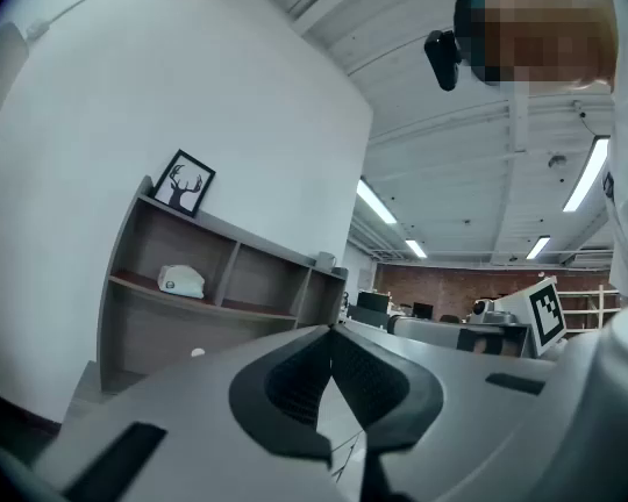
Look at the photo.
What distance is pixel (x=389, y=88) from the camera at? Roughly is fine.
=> about 107 cm
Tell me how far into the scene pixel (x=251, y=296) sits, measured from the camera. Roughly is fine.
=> about 69 cm
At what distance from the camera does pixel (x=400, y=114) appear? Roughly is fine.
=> about 127 cm
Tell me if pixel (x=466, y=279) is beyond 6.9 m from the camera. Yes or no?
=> no
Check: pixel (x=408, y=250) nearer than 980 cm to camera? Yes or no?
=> yes
